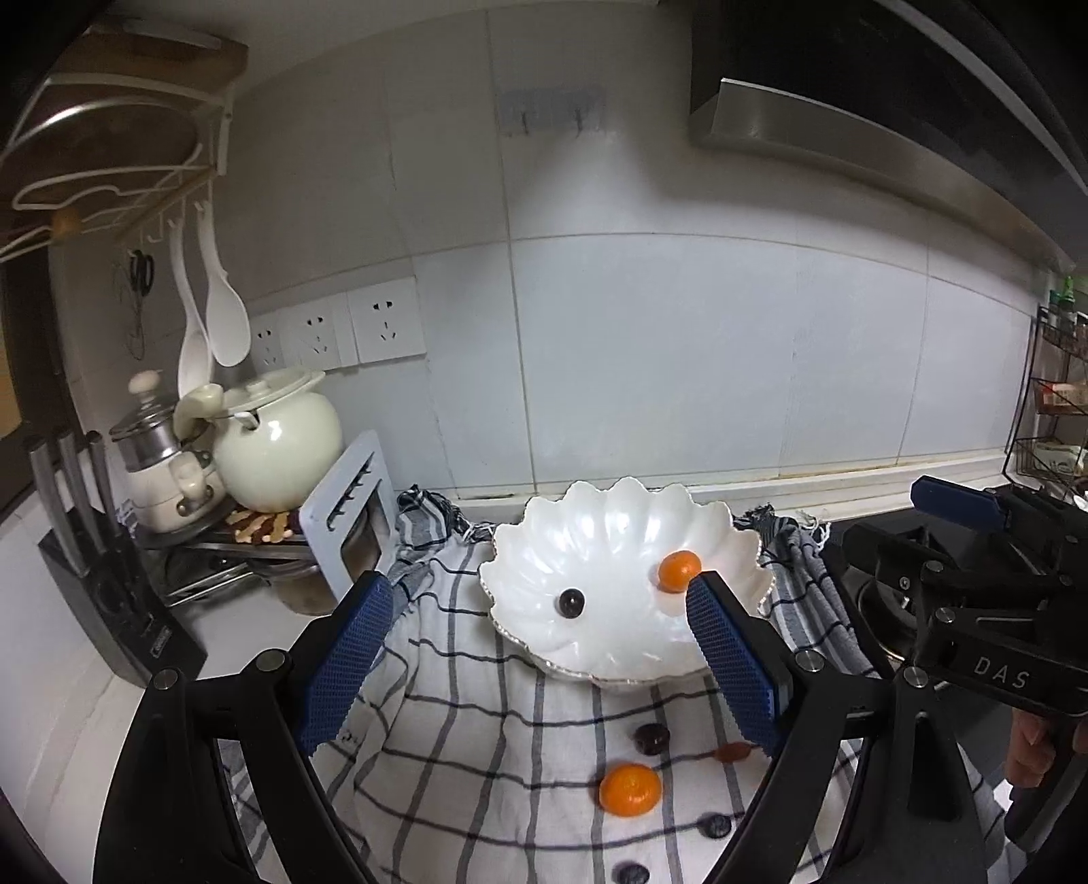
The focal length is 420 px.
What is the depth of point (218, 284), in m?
0.310
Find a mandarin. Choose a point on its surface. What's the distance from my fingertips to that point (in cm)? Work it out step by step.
Where the fingertips would meet: at (538, 570), depth ≈ 13.1 cm
Mandarin: at (680, 569), depth ≈ 40.2 cm
Ahead = object depth - fingertip depth = 40.2 - 13.1 = 27.1 cm
Right of the fingertips ≈ 14.5 cm
Down from the fingertips ≈ 7.6 cm
Total distance = √(ahead² + right² + down²) = √(27.1² + 14.5² + 7.6²) = 31.7 cm
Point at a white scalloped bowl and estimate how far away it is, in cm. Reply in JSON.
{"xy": [612, 530], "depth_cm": 49.7}
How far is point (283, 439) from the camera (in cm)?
35.7
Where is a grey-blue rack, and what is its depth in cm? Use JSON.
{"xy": [354, 515], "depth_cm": 40.5}
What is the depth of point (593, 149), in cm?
34.3
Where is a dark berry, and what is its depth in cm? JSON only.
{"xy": [570, 600], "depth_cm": 39.8}
